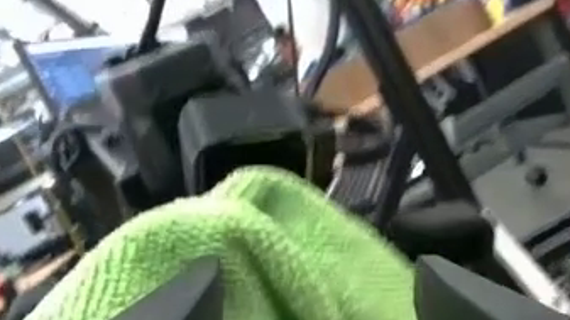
Question: For this image, determine the depth of the cloth at (257, 303). Measure in centimeters.
Answer: 12.1

Question: Given pixel (173, 242) and pixel (410, 11), return the one closer to the camera.
Answer: pixel (173, 242)

Question: How far from the camera would you say pixel (552, 168) is (centimeters)?
Answer: 332.2

Question: I need to know if pixel (76, 38) is closer than 80 cm to the camera.
Answer: no

Question: Compute the depth of pixel (156, 312) in camera coordinates. Measure in centimeters.
Answer: 7.6

